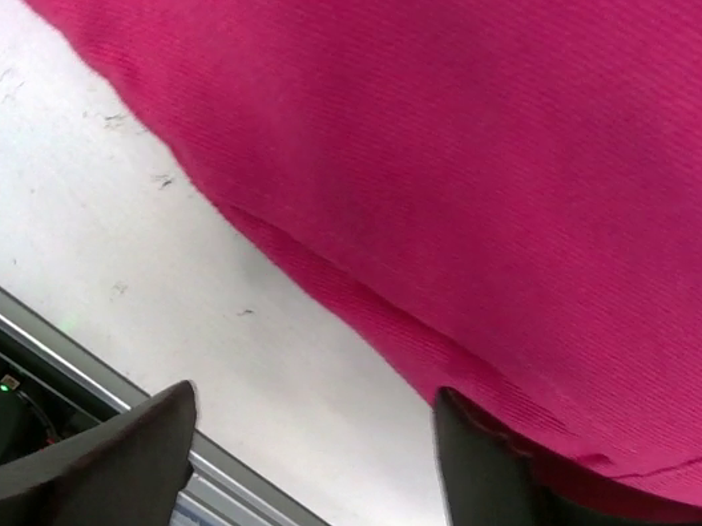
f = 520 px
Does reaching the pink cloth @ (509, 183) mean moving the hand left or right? right
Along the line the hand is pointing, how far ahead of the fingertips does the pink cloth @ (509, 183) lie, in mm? 18 mm
